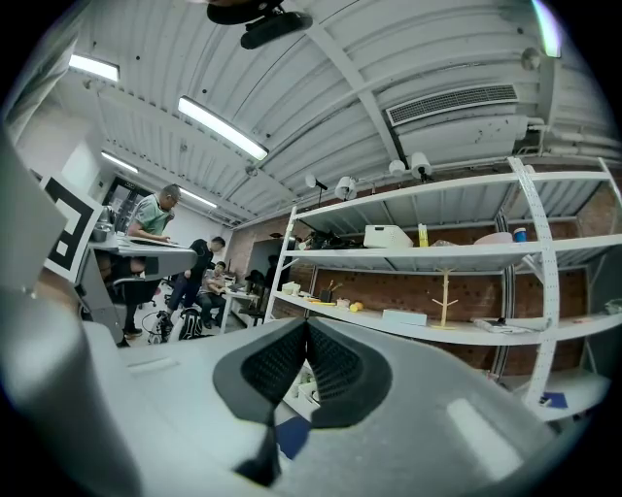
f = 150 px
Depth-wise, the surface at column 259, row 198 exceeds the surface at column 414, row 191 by 8ft.
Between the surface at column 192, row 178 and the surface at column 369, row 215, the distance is 13ft.
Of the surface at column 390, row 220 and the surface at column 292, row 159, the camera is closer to the surface at column 390, row 220.
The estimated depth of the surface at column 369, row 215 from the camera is 4ft.
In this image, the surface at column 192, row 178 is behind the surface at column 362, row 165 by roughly 3ft.
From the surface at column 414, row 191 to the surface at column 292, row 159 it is 6ft.
